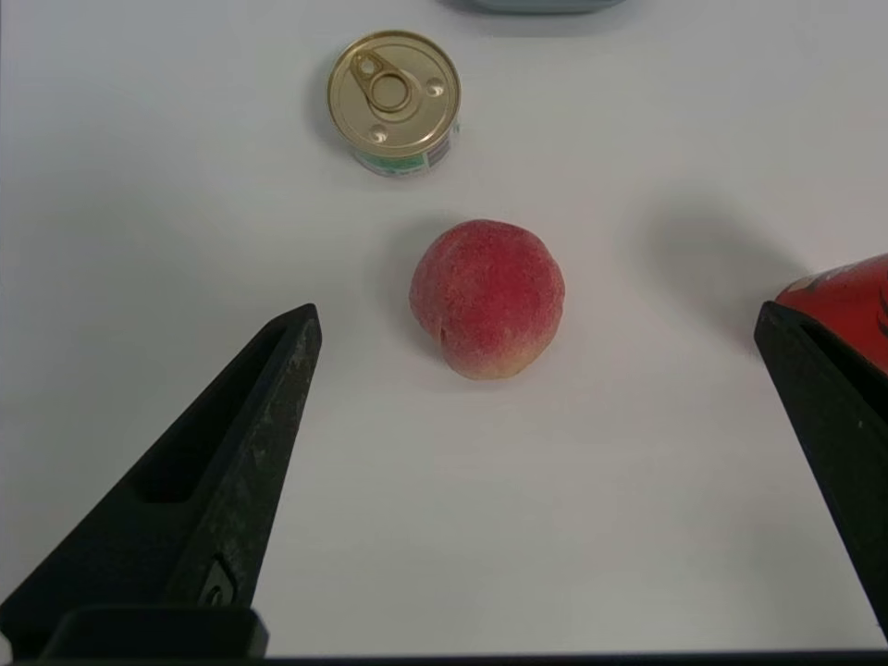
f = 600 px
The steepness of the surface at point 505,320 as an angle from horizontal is 27°.
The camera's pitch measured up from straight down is 7°.
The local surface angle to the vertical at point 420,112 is 88°.
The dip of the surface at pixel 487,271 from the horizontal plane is 12°.
